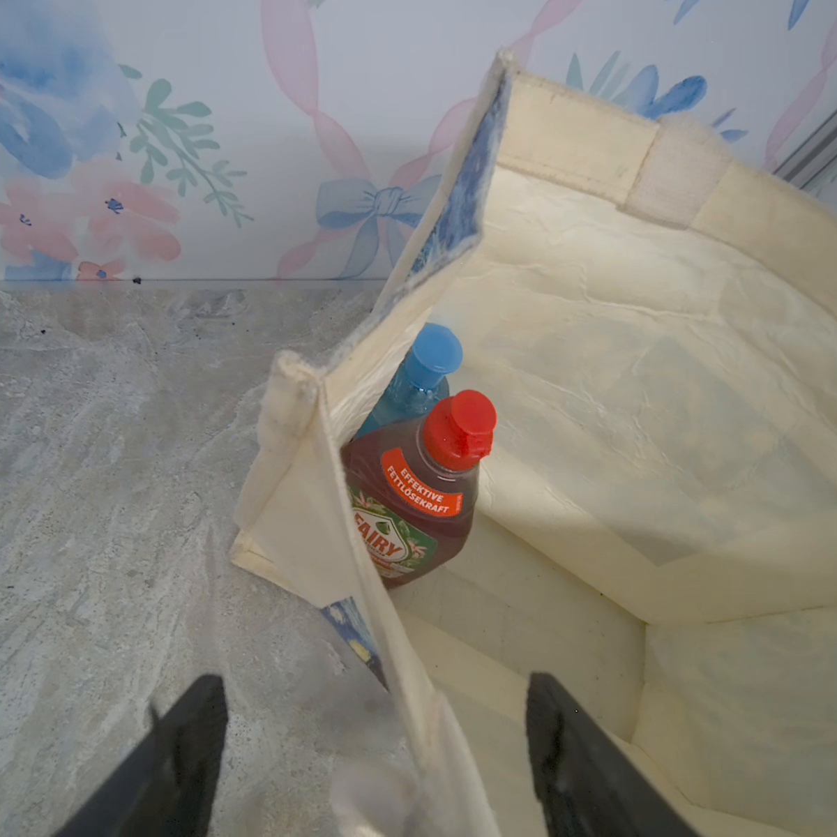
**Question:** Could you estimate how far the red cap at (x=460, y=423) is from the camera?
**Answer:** 0.198 meters

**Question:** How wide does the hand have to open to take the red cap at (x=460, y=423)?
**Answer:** 0.034 meters

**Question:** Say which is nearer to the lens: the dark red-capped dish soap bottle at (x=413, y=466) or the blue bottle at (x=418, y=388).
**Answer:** The dark red-capped dish soap bottle

